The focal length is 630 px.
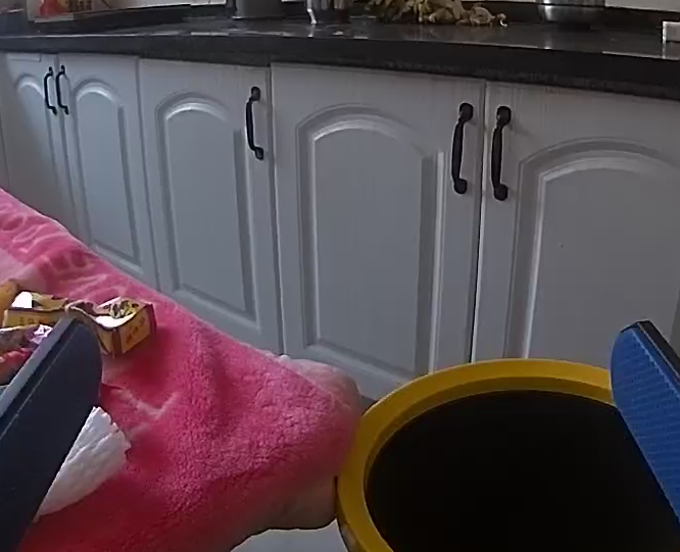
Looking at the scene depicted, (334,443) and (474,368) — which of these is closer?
(334,443)

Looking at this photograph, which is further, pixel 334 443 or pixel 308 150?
pixel 308 150

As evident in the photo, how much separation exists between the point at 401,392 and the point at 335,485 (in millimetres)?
116

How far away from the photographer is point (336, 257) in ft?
3.503

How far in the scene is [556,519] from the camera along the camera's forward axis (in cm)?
53.6

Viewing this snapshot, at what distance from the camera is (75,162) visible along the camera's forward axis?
1.542 meters

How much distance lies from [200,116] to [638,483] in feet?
3.249

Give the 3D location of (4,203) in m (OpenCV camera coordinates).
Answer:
(-0.443, -0.078, 0.741)

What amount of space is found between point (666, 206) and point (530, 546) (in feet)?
1.420

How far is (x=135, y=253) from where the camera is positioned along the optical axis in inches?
58.59

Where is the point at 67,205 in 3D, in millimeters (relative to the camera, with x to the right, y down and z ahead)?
(-769, -174, 1648)

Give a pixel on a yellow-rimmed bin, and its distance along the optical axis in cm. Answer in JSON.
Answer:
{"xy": [514, 513], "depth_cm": 55.4}

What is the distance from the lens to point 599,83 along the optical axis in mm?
675

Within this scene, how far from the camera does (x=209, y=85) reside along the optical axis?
3.649ft

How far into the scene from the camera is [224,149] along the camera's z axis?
1147 millimetres

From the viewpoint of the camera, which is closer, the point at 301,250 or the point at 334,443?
the point at 334,443

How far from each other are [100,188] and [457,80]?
1037 mm

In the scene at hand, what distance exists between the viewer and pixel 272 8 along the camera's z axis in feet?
5.088
